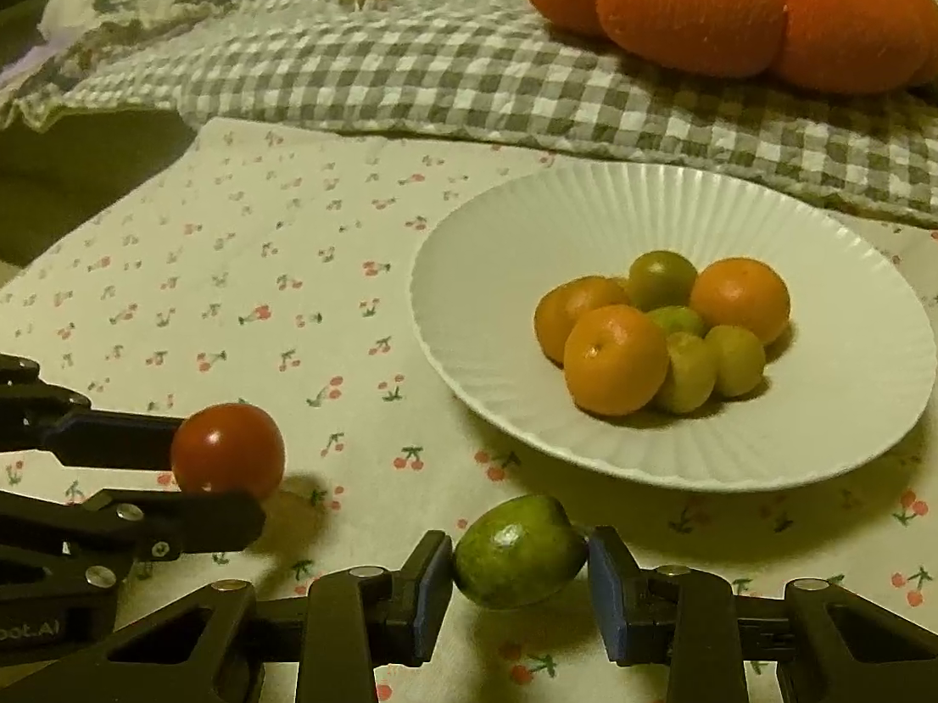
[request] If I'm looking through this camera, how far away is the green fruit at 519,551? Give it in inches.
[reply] 5.1
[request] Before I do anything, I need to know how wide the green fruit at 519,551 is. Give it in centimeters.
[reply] 2.8
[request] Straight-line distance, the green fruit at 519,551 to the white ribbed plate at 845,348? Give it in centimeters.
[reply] 17.5
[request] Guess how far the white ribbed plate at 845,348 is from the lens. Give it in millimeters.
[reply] 234
